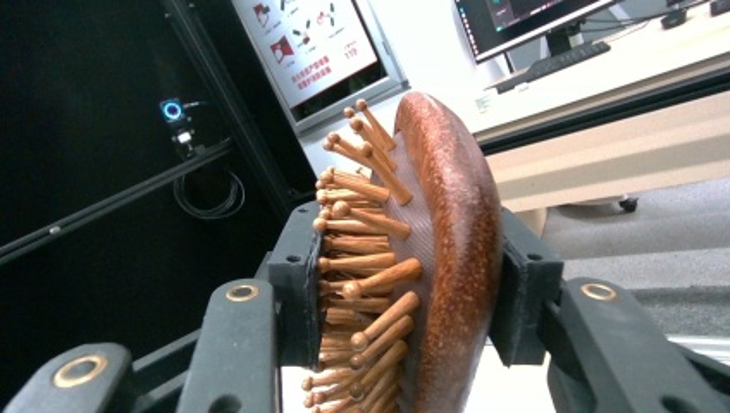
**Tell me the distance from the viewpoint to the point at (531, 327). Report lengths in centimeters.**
8.0 cm.

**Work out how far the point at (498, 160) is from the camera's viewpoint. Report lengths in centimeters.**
135.6 cm.

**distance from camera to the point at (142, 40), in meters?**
1.301 m.

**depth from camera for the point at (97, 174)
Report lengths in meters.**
1.159 m.

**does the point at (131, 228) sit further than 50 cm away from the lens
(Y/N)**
Y.

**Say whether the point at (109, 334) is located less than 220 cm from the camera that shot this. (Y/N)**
Y.

